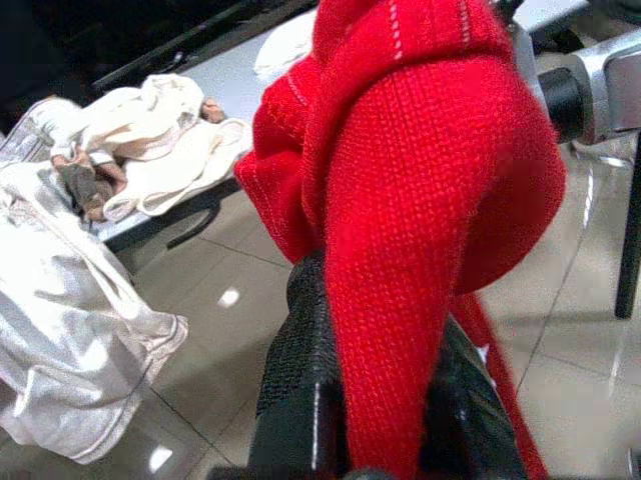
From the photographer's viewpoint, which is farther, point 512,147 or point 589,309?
point 589,309

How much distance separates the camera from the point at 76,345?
0.365 m

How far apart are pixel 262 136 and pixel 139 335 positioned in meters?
0.336

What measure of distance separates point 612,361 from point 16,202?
1.023 meters

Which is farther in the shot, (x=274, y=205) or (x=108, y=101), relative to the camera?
(x=108, y=101)

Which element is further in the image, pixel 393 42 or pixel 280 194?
pixel 280 194

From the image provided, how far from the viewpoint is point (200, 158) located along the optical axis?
1.373 ft

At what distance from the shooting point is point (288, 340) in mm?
65

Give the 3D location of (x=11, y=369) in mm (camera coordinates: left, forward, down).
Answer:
(254, 327, 101)

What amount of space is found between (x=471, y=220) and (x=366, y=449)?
0.114 feet

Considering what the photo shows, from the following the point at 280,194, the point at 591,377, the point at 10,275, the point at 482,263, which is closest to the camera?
the point at 482,263

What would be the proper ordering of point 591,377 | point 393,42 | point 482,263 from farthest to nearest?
point 591,377 → point 482,263 → point 393,42

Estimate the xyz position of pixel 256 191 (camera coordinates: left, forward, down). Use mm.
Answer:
(16, 100, -13)

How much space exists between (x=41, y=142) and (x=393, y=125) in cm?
61.0

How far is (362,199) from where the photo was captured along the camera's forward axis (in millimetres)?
55

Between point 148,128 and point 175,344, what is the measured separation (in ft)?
0.796

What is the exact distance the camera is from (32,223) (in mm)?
368

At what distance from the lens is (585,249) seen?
3.326 feet

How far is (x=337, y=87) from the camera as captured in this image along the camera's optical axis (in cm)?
5.6

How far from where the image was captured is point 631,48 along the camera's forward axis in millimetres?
227

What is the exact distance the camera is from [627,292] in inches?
31.27

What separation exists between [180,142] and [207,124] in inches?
1.64

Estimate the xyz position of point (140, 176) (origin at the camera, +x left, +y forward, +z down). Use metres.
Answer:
(0.203, 0.446, -0.077)
